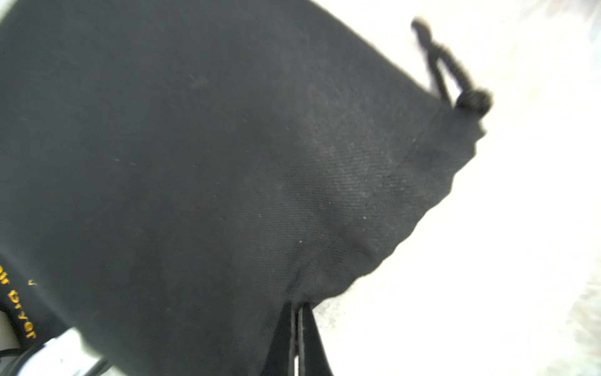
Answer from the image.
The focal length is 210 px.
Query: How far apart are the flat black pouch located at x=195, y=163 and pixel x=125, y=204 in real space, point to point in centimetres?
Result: 5.4 cm
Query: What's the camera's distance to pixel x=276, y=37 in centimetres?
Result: 10.1 cm
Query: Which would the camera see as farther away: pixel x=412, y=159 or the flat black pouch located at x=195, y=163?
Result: The flat black pouch located at x=195, y=163
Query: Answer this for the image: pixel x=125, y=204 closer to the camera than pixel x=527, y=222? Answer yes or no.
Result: No
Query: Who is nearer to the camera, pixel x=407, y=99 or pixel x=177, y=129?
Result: Pixel x=407, y=99
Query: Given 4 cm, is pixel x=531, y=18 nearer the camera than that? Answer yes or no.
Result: No
